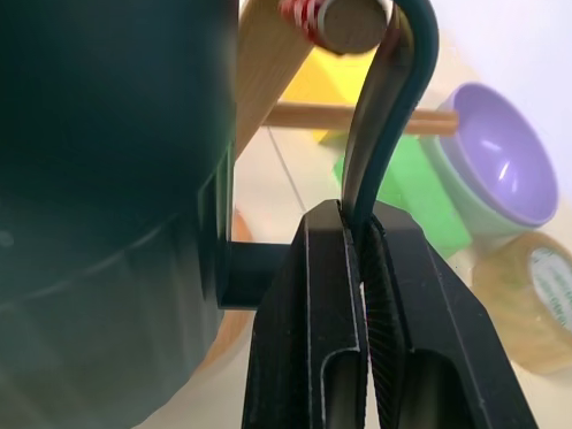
### How far is the spot at pixel 472,276 located from the purple bowl at 494,167? [inches] Number only.
4

### Which is closer to where the photo was taken from, the spot at pixel 472,276 or the spot at pixel 441,305?
spot at pixel 441,305

### How far into the scene is the purple bowl at 494,167, counting from the camera? [inches] Number only.
16

### For this image, is the spot at pixel 305,236 less than 2 inches away from the camera?
no

### Need the farther of the spot at pixel 71,36 and the spot at pixel 497,269 from the camera.
spot at pixel 497,269

### Find the depth of the spot at pixel 436,155. [inches] Number only.
13

### What's the length of the vector from the spot at pixel 441,305 to the spot at pixel 436,155? [inches] Number only.
12

### distance camera the spot at pixel 494,272
[inches] Number only.
14

